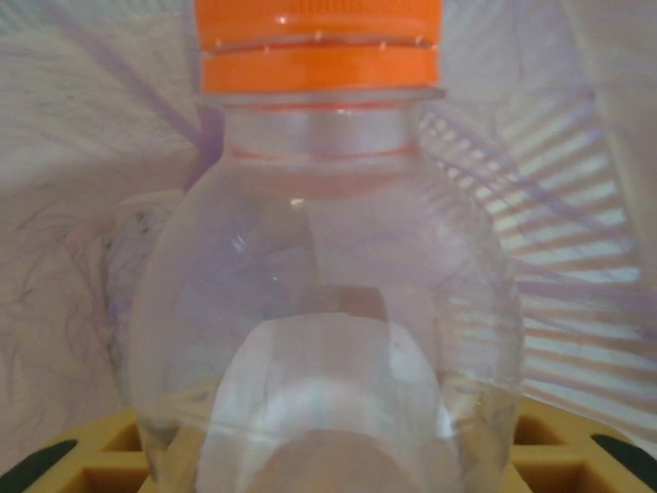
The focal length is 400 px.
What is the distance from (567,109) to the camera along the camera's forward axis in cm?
38.6

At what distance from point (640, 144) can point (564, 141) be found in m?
0.08

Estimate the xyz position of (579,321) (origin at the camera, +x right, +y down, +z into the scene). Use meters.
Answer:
(0.215, 0.066, 0.333)

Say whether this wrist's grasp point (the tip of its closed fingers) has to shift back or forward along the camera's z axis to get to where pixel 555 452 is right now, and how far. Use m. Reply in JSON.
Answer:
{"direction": "back", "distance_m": 0.036}

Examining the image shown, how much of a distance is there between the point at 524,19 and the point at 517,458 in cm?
45.6

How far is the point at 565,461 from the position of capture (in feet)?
0.19

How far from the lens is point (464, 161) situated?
1.225ft

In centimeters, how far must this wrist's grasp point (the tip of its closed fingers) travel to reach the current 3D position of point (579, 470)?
5.2

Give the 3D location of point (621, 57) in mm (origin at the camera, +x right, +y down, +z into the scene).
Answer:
(298, -187, 398)

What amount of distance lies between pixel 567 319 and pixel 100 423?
1.186 ft

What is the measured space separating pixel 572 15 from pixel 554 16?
0.02 m

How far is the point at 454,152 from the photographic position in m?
0.37

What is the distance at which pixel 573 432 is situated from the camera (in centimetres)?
6.3

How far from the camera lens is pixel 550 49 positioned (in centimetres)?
39.3

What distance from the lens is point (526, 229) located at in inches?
14.41

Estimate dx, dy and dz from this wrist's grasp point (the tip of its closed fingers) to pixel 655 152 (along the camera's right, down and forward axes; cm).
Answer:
(32.2, -12.3, 29.3)

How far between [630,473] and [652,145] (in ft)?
1.49

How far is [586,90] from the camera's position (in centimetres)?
39.0

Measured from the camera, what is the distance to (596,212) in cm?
37.1

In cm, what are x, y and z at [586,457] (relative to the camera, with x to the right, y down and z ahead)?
(3.8, 3.1, 5.7)

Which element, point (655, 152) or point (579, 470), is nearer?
point (579, 470)

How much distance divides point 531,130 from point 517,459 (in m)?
0.39
